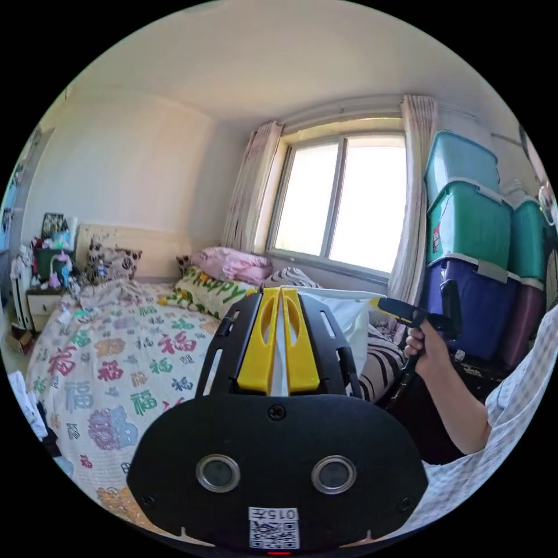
Question: Which one's nearer, point (223,285) or point (179,320)? Tell me briefly.
Answer: The nearer to the camera, of point (223,285) and point (179,320), is point (179,320).

Question: How far off is point (247,359) from whoever took this picture (metres)? Tell me briefly.
Answer: From the lens, point (247,359) is about 0.07 meters away.

Question: Measure the straight-line distance from point (247,359) to point (179,320). (in metres) Tell me briefly.
Answer: The 3D distance between point (247,359) and point (179,320) comes to 1.31 meters.

Question: How much distance separates the camera from point (304,190) (metres)? Tell me briefly.
Answer: Point (304,190) lies at roughly 1.86 meters from the camera.

Question: How far are point (223,285) and point (172,269) from each other (metres)? Tell me briefly.
Answer: Between point (223,285) and point (172,269), the distance is 1.18 meters.

